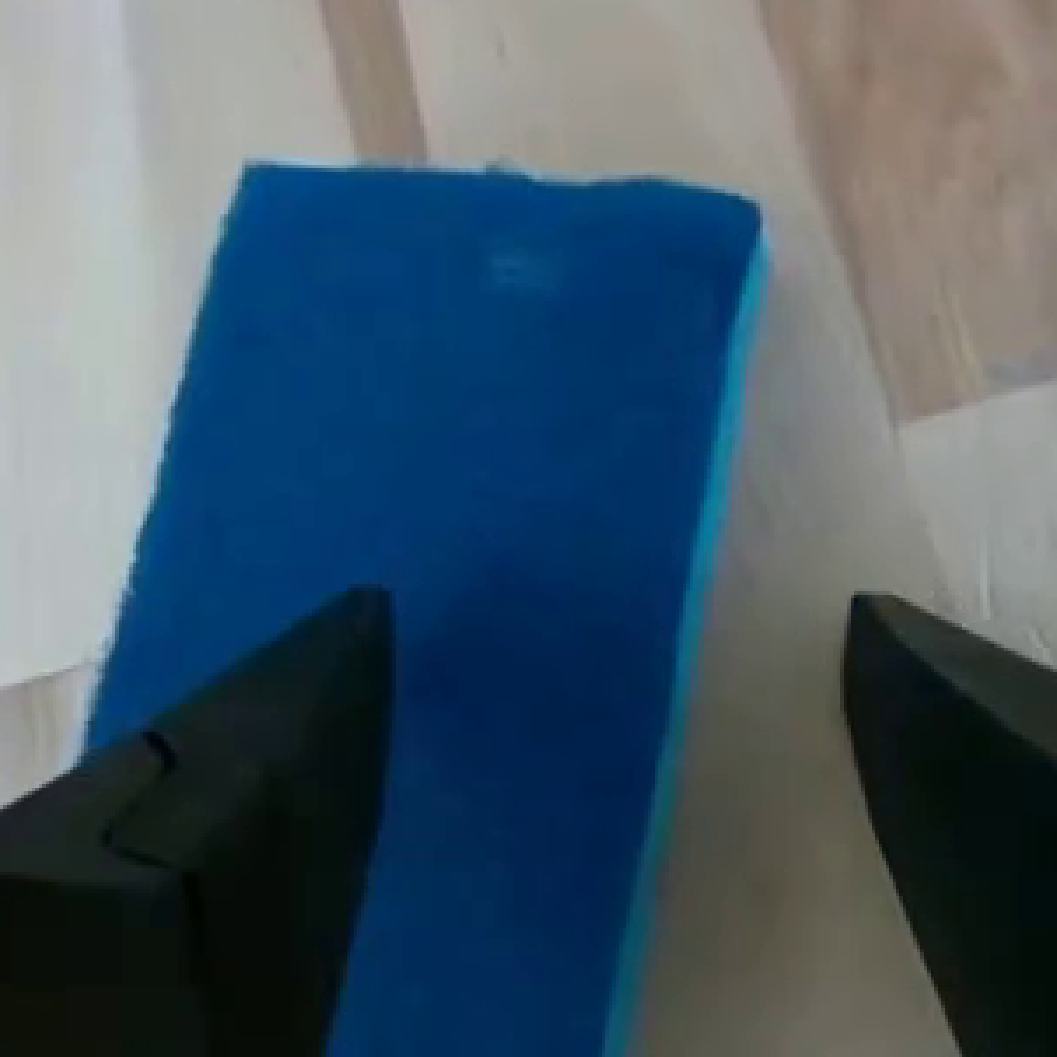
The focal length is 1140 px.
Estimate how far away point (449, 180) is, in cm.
12.7
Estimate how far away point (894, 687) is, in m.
0.09
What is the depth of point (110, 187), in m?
0.16
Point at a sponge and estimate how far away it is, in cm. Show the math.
Position in the image: (456, 414)
Endpoints: (136, 558), (688, 656)
Size in the image = √((688 - 136)² + (656 - 558)²) = 561 px
Physical size ≈ 6.3 cm
Depth = focal length × physical size / size in the image = 1140 × 6.3 / 561 = 12.8 cm
